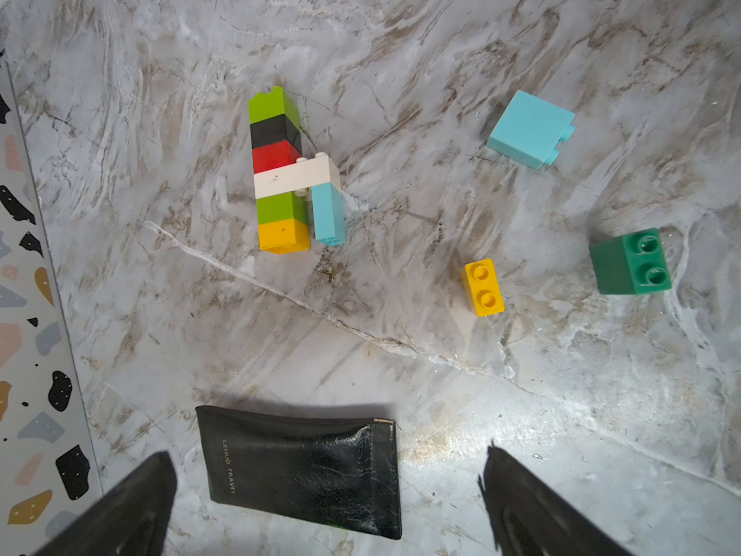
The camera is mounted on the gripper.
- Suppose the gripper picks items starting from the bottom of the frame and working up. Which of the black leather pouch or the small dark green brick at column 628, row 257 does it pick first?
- The black leather pouch.
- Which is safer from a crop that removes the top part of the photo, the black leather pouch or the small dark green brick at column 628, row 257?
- The black leather pouch.
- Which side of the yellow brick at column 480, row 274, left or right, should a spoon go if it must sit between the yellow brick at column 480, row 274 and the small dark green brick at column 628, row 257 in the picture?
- Right.
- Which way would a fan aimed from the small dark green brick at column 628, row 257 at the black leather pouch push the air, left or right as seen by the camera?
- Left.
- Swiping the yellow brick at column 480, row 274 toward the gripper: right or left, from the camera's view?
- Left.
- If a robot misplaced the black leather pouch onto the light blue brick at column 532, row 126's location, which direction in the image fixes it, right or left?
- Left.
